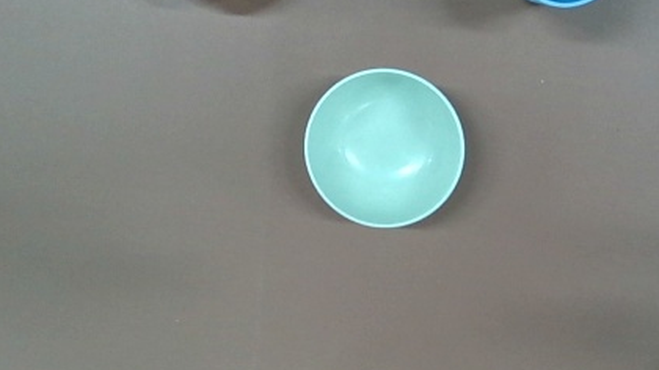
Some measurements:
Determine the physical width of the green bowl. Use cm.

The true width of the green bowl is 13.7 centimetres.

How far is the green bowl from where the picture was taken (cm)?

Along the camera's viewing axis, the green bowl is 55.3 centimetres out.

